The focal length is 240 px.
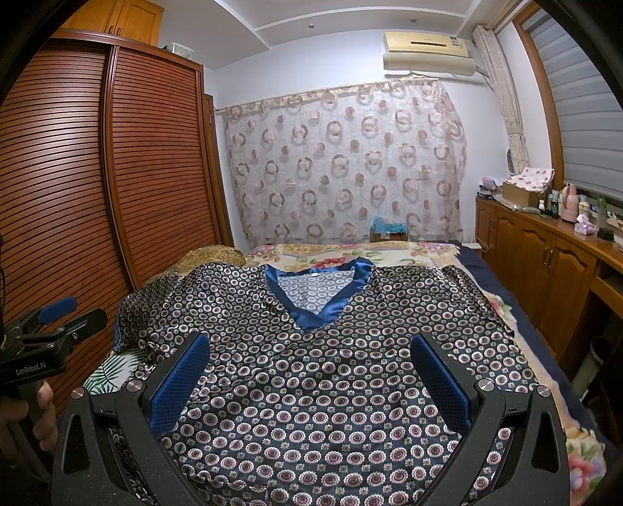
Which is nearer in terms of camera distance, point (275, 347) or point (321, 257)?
point (275, 347)

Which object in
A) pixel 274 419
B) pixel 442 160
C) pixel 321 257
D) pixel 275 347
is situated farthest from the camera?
pixel 442 160

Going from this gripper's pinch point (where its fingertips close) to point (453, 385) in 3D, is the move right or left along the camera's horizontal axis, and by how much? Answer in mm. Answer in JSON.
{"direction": "right", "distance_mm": 49}

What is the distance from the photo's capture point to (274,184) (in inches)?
86.80

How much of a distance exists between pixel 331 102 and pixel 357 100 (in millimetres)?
226

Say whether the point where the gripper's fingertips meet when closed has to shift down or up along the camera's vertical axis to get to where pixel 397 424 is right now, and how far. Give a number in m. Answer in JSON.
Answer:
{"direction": "down", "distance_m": 0.123}

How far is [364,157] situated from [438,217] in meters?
0.823

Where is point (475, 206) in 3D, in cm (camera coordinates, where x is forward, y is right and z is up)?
(179.0, 146.6, 53.5)

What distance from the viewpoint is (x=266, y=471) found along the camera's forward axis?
16.8 centimetres

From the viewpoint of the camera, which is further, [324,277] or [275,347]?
[324,277]

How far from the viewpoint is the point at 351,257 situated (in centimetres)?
136.9

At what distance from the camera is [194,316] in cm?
40.7

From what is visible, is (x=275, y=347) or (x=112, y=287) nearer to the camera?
(x=275, y=347)

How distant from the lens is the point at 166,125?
94.5cm

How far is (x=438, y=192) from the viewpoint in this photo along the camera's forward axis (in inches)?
72.49

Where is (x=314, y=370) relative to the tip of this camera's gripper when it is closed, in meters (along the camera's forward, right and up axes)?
(0.172, 0.005, -0.097)

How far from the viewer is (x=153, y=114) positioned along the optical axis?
2.730 ft

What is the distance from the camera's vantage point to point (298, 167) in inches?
82.43

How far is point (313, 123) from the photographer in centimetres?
191.7

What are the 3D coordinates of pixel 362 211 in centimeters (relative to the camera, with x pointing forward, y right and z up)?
(210.7, 46.2, 48.4)

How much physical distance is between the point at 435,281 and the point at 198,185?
130.8cm

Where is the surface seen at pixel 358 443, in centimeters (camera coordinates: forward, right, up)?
(19.1, 4.7, -17.0)

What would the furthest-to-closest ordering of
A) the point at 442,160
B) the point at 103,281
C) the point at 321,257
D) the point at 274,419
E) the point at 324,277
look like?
the point at 442,160 > the point at 321,257 > the point at 103,281 > the point at 324,277 > the point at 274,419

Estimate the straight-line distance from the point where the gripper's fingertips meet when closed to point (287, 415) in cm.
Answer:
16.8

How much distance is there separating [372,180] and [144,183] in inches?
68.29

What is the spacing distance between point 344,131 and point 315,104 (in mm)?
367

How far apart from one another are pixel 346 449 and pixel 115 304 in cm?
95.4
